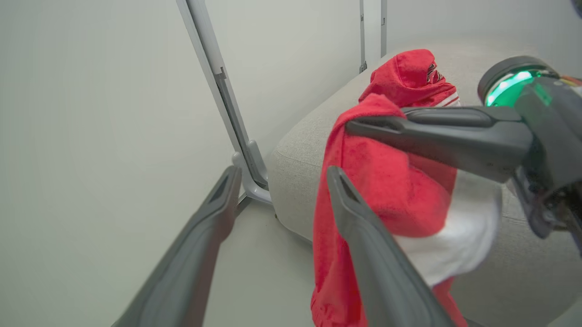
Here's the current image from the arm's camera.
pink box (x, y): Pink box not visible
grey seat pixel: column 300, row 145
the spot at column 137, row 133 depth from viewpoint: 50.4 cm
